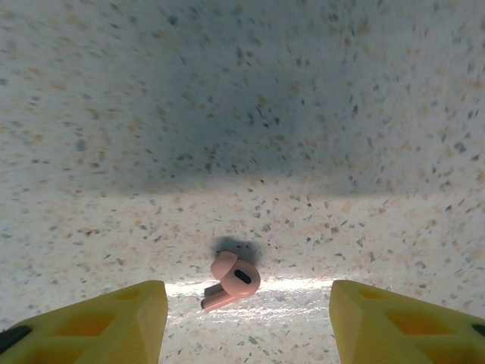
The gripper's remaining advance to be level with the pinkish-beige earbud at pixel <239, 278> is 2.3 cm.
